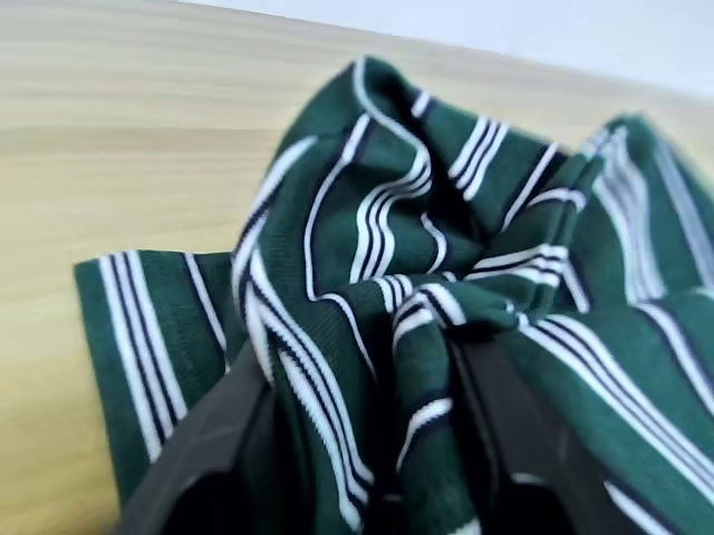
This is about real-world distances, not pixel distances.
- What is the direct line distance between the point at <432, 498> and the point at <418, 269>?
- Approx. 0.067 m.
- Distance, the point at <695, 494> to the point at <42, 469>?
- Approx. 0.158 m.
- Estimate the distance between the camera and the point at <418, 269>.
- Approx. 0.111 m.
